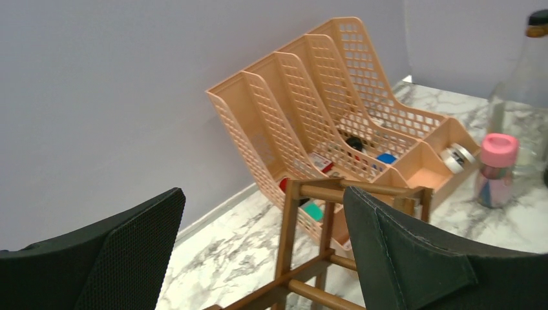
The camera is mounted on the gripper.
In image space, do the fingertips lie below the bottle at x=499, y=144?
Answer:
Yes.
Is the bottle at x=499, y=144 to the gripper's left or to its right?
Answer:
Right.
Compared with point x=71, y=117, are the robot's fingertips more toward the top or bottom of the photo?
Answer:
Bottom.
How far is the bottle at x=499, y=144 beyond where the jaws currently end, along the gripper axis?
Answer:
Around 0.174 m.
